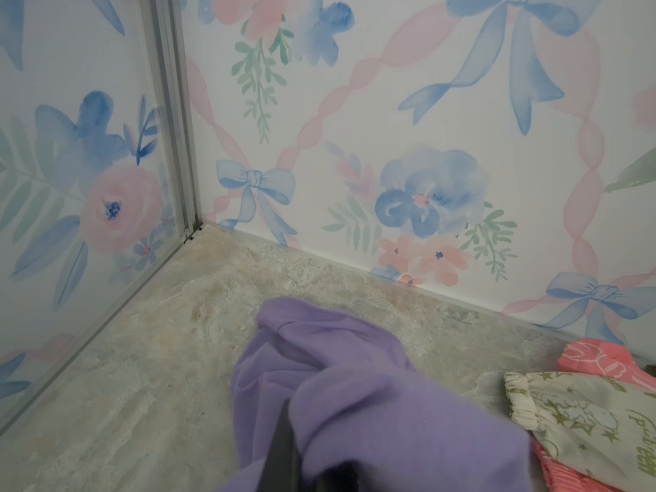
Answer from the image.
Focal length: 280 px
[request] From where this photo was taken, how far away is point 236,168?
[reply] 46.9 cm
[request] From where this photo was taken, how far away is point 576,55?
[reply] 32.5 cm
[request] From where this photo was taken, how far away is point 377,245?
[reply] 49.6 cm
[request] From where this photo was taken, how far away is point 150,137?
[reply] 40.3 cm
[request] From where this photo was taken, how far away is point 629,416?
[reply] 31.3 cm
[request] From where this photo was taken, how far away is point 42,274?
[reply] 29.1 cm
